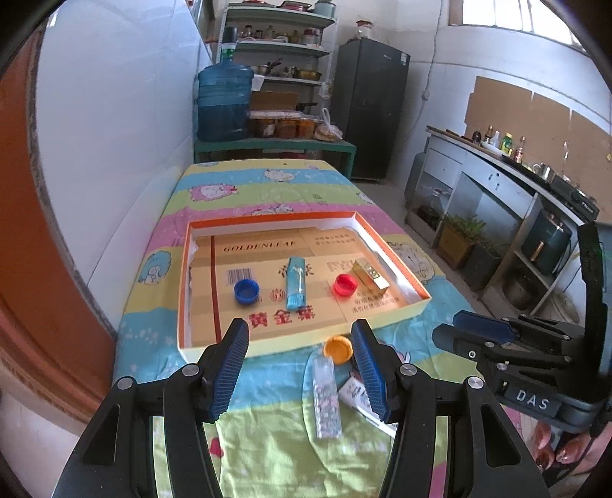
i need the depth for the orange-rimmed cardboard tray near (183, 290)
It's 249 mm away.

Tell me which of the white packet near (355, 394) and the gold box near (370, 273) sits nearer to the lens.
The white packet is closest.

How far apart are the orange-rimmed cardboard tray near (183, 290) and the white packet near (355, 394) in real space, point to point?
Estimated: 216 mm.

